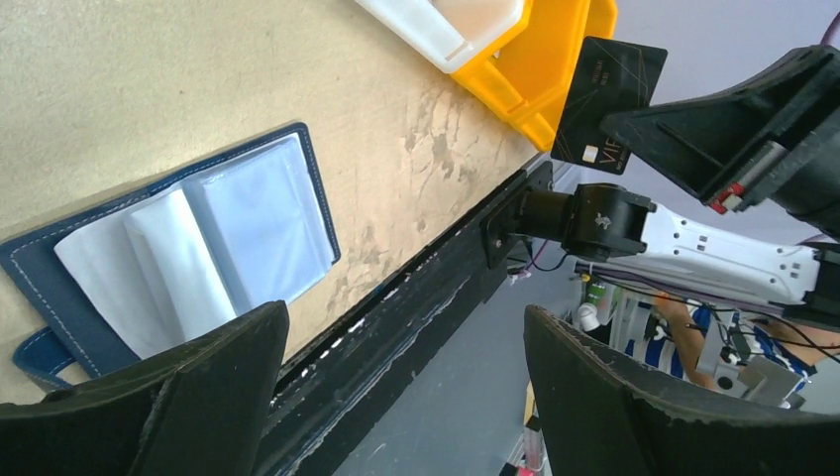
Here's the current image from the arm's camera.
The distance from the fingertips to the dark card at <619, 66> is 0.241 meters.
